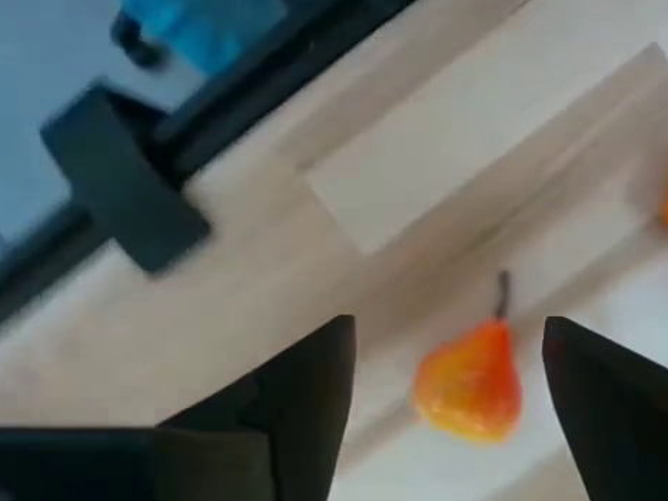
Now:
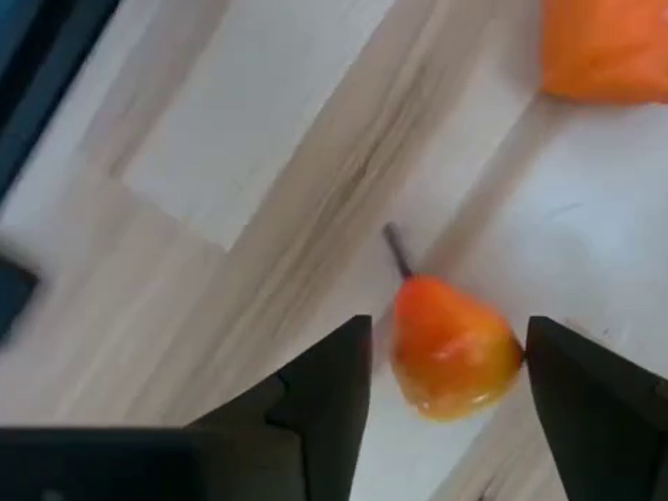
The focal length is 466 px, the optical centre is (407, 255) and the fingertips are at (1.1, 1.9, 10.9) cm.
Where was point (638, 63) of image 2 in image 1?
out of view
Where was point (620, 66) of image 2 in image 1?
out of view
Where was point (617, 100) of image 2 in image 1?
out of view
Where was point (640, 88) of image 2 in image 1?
out of view
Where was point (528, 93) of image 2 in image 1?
[644, 216]
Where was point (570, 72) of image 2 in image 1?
out of view
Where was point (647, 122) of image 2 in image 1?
out of view
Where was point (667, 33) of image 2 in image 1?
out of view
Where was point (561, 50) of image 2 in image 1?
out of view
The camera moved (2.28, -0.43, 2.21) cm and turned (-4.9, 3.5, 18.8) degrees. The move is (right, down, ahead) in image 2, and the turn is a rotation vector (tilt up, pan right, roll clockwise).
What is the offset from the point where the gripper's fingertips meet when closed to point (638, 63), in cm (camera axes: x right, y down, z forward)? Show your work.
Match in image 1: out of view, so can't triangulate
Depth by eye ≈ 9.1 cm
Right of the camera = (x - centre x) · depth / focal length = (638 - 407) · 9.1 / 466 = 4.5 cm
Down from the camera = (y - centre y) · depth / focal length = (63 - 255) · 9.1 / 466 = -3.7 cm
From the fingertips = (right, down, depth) - fingertips = (4.5, -3.7, 9.1) - (1.1, 1.9, 10.9) = (3.4, -5.6, -1.8) cm
Between the fingers? no
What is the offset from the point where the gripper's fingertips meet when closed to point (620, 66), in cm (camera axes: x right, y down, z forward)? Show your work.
Match in image 1: out of view, so can't triangulate
Depth by eye ≈ 9.3 cm
Right of the camera = (x - centre x) · depth / focal length = (620 - 407) · 9.3 / 466 = 4.3 cm
Down from the camera = (y - centre y) · depth / focal length = (66 - 255) · 9.3 / 466 = -3.8 cm
From the fingertips = (right, down, depth) - fingertips = (4.3, -3.8, 9.3) - (1.1, 1.9, 10.9) = (3.2, -5.7, -1.6) cm
Between the fingers? no
